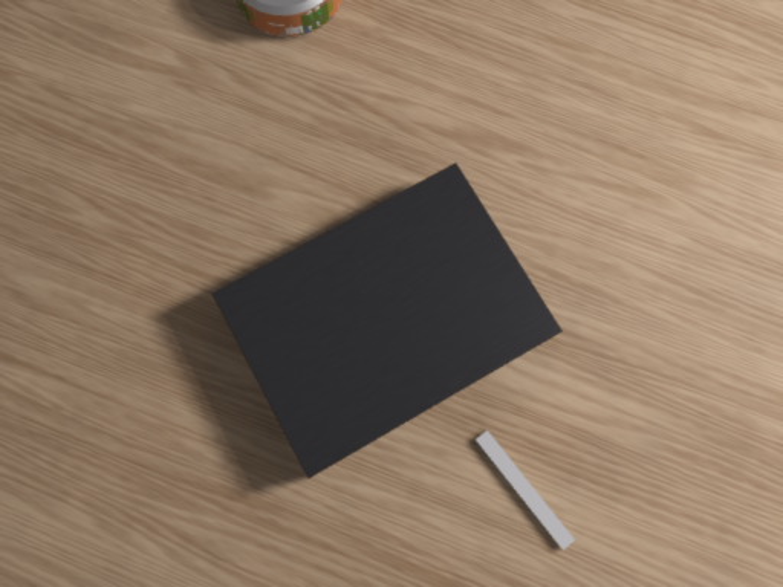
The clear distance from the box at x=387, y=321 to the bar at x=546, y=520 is 31mm.
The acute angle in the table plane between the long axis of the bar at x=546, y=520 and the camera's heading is 39 deg.
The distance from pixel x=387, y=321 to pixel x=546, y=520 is 165mm.
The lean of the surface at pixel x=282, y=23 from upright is 0 deg.
